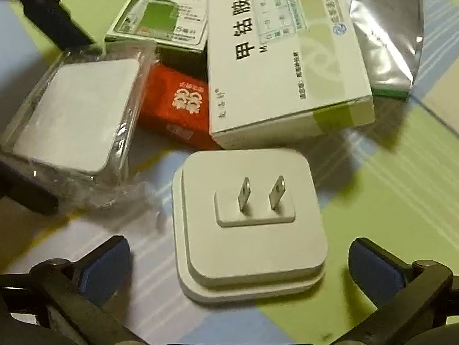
Suppose a bug flipped the camera feed horizontally. Would the white plug adapter then show up to the left or right of the red packet @ column 177, row 99?
Answer: left
Which side of the photo, top or bottom, should a crop start from so that the red packet @ column 177, row 99 disappears before the white plug adapter?
Answer: top
Going sideways from the left border of the picture to the red packet @ column 177, row 99, would the path cross the white plug adapter's horizontal position?
Answer: no
